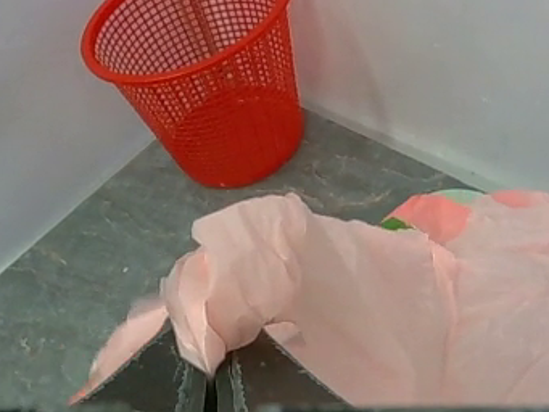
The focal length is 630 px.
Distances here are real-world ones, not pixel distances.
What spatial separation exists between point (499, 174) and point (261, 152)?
27.2 centimetres

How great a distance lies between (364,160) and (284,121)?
0.110 m

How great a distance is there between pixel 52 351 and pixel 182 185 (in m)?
0.268

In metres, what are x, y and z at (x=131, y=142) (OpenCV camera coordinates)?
(-0.214, -0.095, 0.927)

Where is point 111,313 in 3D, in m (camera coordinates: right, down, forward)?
(-0.192, 0.126, 0.729)

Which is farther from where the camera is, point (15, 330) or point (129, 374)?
point (15, 330)

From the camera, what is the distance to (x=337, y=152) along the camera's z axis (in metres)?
0.806

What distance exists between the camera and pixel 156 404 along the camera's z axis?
0.076 metres

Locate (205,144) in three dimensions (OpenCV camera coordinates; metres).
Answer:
(-0.082, -0.073, 0.739)

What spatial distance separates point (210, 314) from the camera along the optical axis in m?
0.100

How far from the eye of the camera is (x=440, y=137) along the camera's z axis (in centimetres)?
74.4

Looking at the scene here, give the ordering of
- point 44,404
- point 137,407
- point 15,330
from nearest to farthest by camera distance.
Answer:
point 137,407 → point 44,404 → point 15,330

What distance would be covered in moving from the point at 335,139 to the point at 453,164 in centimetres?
15.3

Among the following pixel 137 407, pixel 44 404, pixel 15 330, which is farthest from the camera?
pixel 15 330

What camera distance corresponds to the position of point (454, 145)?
0.737m

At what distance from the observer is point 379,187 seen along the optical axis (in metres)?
0.753

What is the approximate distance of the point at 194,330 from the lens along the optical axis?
10.0 cm

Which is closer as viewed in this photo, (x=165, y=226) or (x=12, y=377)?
(x=12, y=377)

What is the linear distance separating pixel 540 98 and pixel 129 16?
0.492m

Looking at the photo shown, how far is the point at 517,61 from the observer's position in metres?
0.593

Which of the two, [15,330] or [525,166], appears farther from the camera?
[15,330]

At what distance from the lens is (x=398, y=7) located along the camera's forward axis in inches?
25.75

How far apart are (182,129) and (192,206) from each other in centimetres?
12.6
